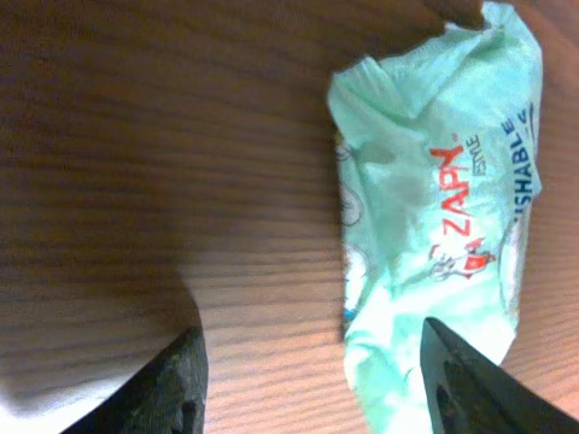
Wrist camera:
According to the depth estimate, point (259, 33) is 8.7cm from the camera.
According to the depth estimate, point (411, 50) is 10.5cm from the camera.
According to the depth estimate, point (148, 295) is 9.2cm from the camera.
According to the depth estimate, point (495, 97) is 11.0cm from the camera.
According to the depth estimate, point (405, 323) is 11.8cm from the camera.
